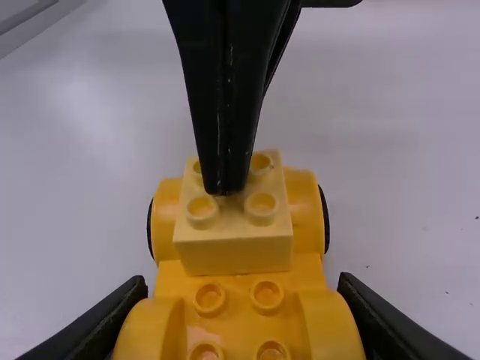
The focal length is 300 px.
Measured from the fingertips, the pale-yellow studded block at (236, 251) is 18 mm away.
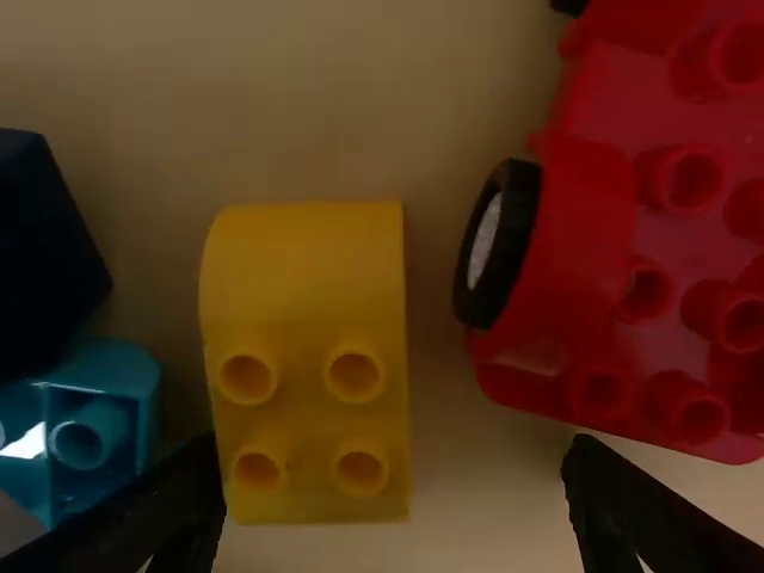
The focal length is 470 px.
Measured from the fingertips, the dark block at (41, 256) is 72 mm away.
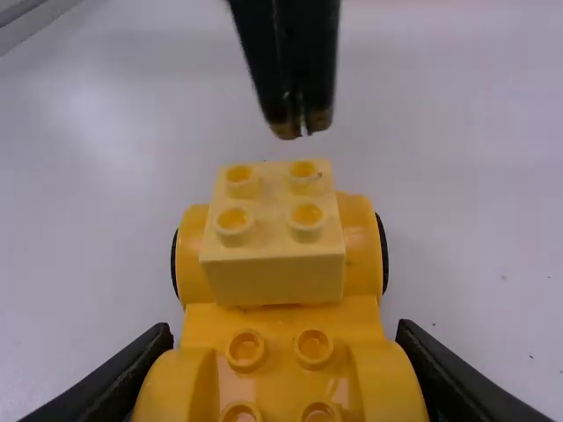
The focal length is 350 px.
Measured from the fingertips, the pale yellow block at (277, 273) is 25 mm away.
